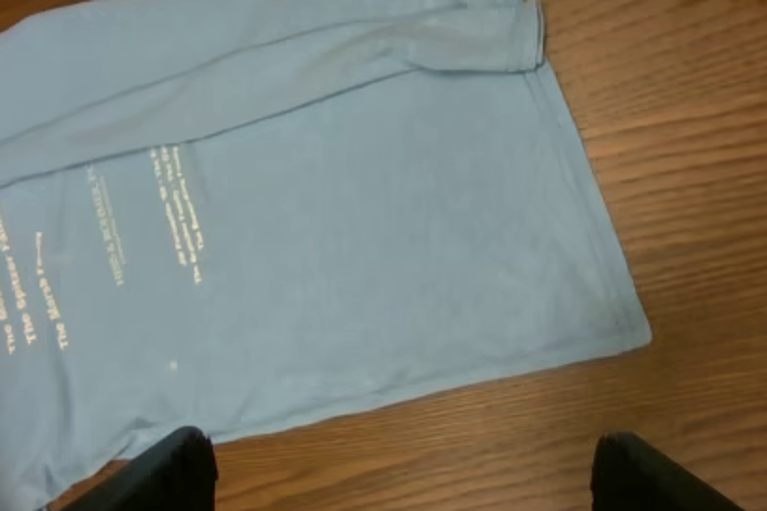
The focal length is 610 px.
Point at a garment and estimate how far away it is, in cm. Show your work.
Pixel: (112, 287)
Opposite edges: (89, 2), (230, 438)
Span in pixels = √((230 - 89)² + (438 - 2)²) = 458 px
Actual span ≈ 32.3 cm
Distance = focal length × actual span / span in pixels = 610 × 32.3 / 458 = 43.0 cm
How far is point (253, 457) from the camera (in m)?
0.400
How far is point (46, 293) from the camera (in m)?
0.445
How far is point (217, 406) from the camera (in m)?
0.405
